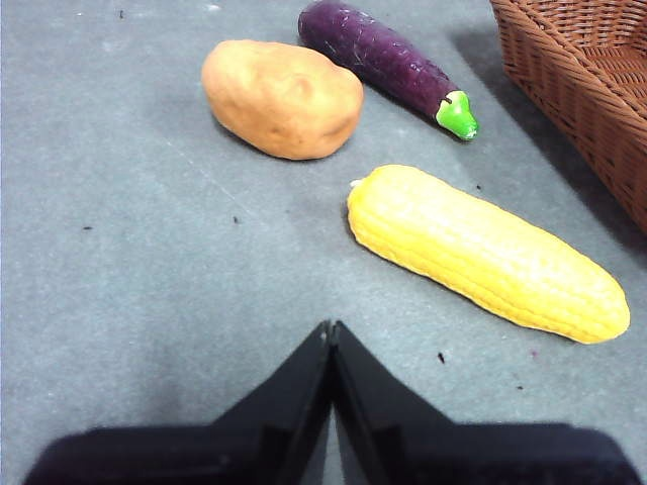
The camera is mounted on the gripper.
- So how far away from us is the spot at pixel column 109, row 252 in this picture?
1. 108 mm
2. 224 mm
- 2
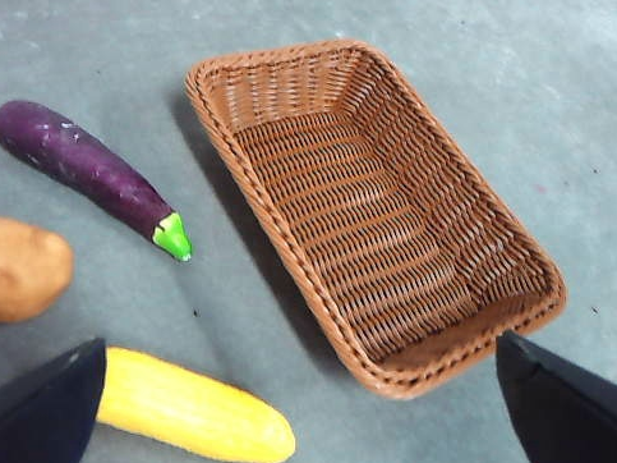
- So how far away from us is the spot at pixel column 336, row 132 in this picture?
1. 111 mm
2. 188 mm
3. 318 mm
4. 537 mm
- 4
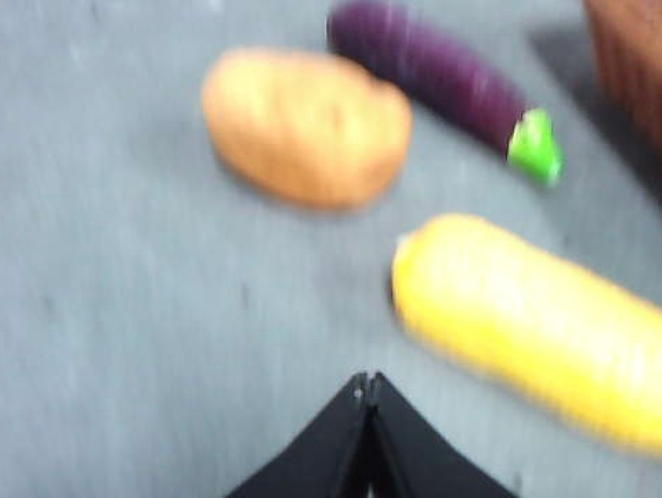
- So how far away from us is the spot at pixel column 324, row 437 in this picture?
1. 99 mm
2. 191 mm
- 1
